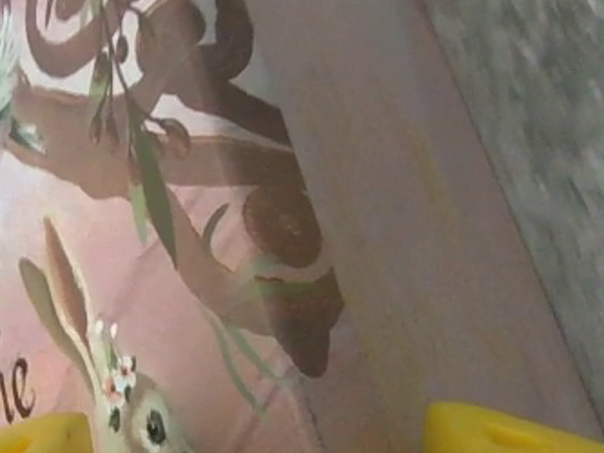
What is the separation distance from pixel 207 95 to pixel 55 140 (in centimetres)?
3.9

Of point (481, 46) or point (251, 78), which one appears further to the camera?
point (481, 46)

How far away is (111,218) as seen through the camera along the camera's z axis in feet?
0.348

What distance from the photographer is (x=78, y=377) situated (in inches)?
4.41

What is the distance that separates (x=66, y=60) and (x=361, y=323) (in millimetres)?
66

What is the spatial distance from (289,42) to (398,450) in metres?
0.062

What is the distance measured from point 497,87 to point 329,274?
0.084m

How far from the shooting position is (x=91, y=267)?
10.9 cm

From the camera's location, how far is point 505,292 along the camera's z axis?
13.5cm

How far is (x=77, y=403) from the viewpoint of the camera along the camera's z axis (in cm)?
11.2

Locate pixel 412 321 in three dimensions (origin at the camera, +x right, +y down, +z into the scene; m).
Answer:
(0.016, 0.014, 0.105)

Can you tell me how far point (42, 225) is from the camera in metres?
0.120

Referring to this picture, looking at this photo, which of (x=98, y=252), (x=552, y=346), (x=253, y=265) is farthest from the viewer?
(x=552, y=346)

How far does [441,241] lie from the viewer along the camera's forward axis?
12.3cm

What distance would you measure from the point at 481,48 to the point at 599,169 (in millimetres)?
38

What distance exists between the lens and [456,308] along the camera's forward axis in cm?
11.7

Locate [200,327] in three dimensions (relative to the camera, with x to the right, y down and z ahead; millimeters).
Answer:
(-13, 13, 92)

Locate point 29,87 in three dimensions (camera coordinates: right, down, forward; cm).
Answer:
(-4.9, -2.5, 12.4)

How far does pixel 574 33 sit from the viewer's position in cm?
14.8

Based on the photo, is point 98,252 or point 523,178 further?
point 523,178

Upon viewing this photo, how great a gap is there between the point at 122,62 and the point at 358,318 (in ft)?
0.169

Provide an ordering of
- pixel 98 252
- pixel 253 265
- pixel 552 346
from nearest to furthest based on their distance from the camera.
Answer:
pixel 253 265, pixel 98 252, pixel 552 346
